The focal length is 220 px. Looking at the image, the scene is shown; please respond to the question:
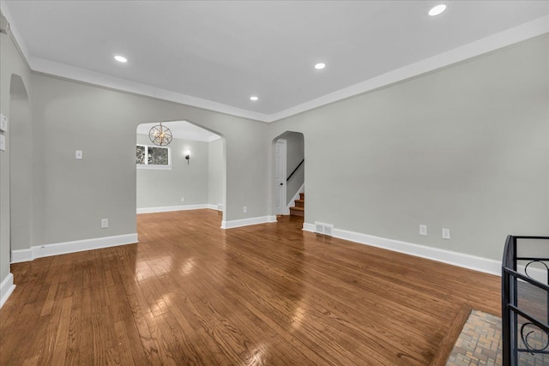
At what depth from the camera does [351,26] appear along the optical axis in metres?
2.29

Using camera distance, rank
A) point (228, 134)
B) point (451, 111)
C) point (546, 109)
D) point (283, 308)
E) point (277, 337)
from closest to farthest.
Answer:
point (277, 337), point (283, 308), point (546, 109), point (451, 111), point (228, 134)

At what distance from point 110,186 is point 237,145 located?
247 cm

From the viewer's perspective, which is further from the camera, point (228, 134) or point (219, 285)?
point (228, 134)

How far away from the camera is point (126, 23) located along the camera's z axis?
2.25 metres

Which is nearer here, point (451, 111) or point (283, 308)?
point (283, 308)

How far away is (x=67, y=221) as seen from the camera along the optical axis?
3.16 m

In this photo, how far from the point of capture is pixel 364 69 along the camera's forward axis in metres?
3.16

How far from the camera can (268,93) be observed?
4035mm

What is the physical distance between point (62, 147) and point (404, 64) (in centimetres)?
491

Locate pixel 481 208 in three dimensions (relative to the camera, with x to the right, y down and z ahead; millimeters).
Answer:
(2371, 294, 2541)

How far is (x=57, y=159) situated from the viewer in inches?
122

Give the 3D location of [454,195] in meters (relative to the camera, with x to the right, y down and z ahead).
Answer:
(2.21, 0.16, 2.73)

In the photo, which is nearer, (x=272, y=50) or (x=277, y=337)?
(x=277, y=337)

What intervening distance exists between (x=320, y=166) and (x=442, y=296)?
276cm

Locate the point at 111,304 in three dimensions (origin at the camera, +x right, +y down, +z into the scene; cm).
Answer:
(-137, 102, 187)

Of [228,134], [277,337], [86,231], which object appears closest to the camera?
[277,337]

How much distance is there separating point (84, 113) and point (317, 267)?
3.95 meters

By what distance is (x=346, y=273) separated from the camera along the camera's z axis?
8.18ft

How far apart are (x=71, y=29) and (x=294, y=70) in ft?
8.50

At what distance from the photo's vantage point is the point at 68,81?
3.16 metres

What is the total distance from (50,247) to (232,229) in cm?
274

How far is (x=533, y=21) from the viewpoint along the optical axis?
2188 millimetres
